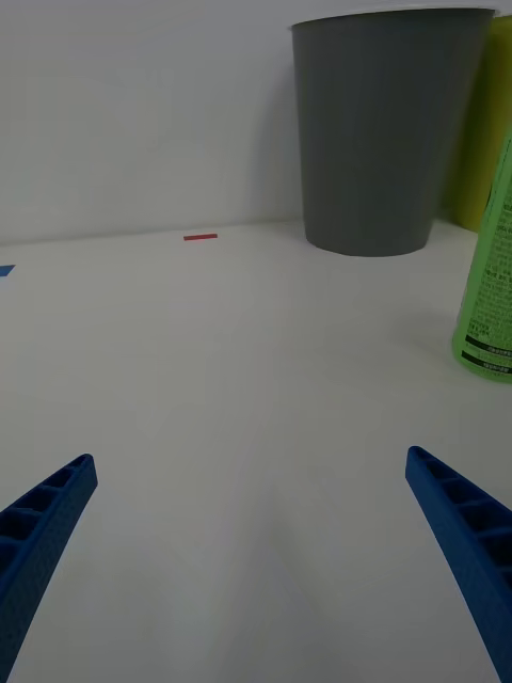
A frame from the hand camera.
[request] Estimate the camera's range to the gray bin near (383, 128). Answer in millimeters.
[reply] 409 millimeters
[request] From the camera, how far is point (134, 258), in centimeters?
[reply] 51.4 centimeters
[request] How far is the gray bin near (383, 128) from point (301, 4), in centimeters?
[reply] 21.8 centimeters
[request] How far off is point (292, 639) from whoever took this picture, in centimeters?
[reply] 14.7 centimeters
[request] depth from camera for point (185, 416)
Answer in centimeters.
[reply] 25.9 centimeters
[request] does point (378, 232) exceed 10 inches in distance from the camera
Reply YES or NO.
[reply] YES
